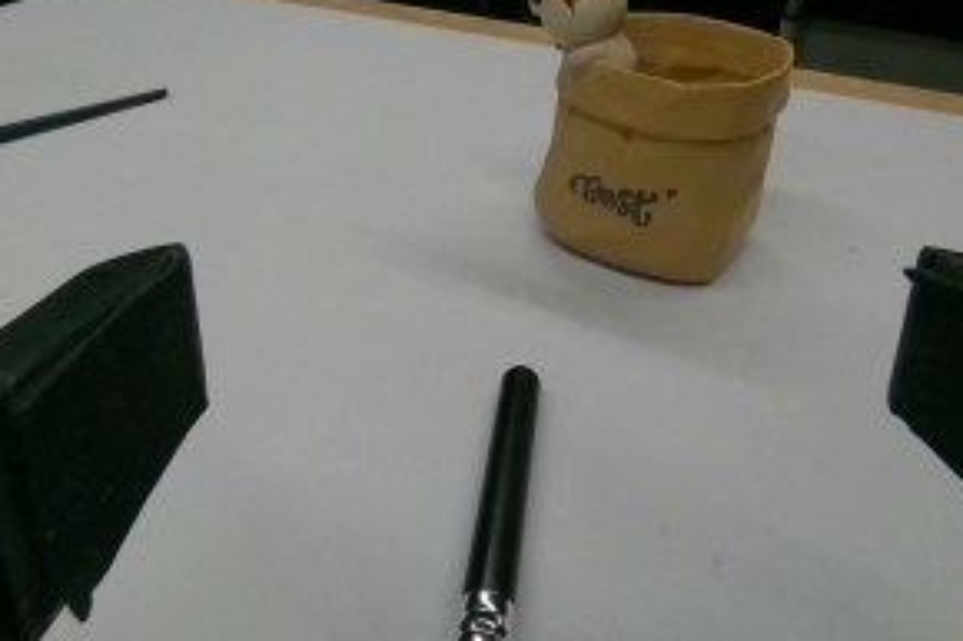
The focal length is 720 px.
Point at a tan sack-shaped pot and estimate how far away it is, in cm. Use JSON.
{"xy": [659, 157], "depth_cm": 23.2}
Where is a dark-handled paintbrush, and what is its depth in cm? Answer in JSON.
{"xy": [11, 131], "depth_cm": 37.3}
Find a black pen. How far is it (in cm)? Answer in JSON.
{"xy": [503, 493], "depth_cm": 17.3}
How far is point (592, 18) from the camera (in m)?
0.228
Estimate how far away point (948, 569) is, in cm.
16.6
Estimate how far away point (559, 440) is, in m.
0.201
